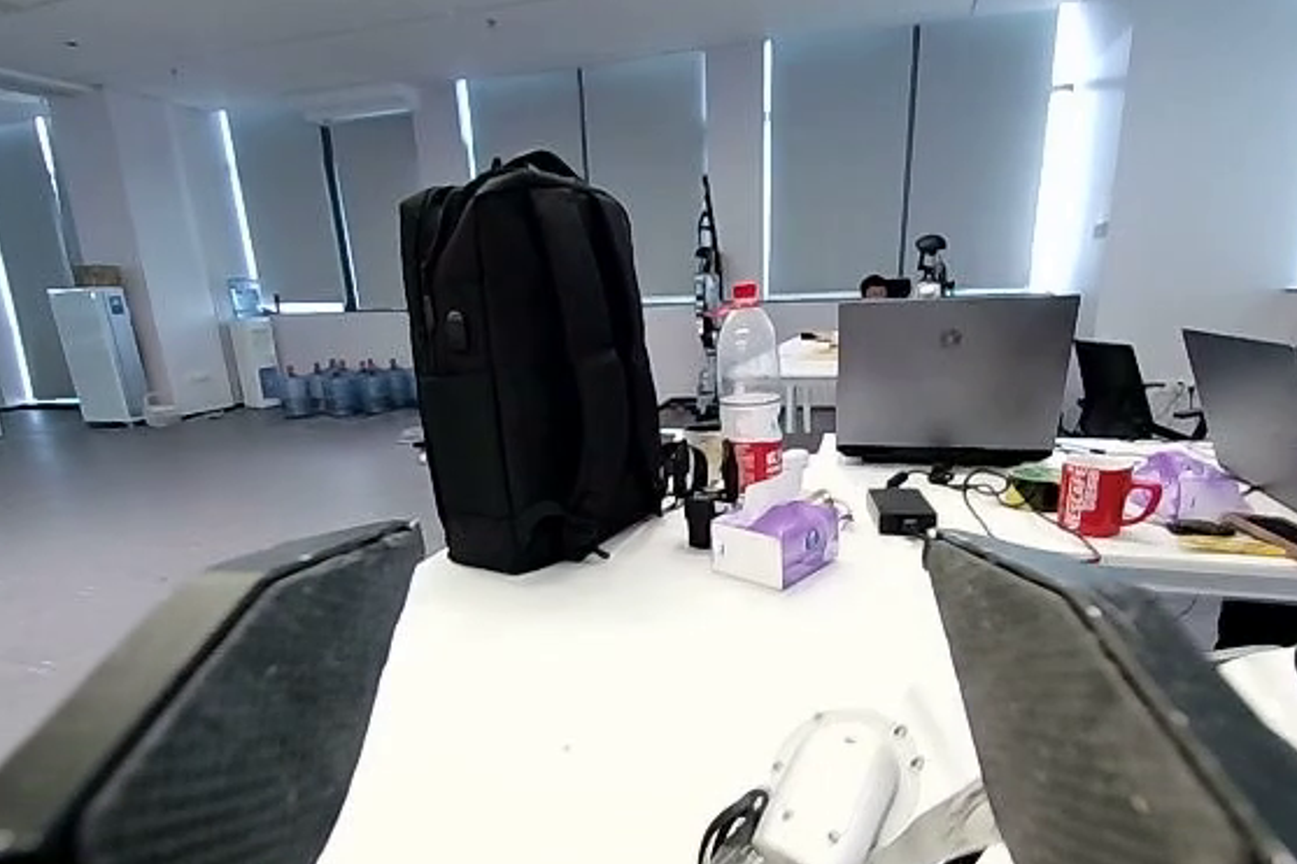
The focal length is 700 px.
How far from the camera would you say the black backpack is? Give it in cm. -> Looks like 67.2 cm.
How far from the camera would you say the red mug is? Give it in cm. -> Looks like 87.7 cm.
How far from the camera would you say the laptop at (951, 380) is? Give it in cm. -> Looks like 110.3 cm.
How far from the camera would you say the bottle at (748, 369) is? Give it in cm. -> Looks like 86.6 cm.
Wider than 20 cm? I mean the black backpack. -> yes
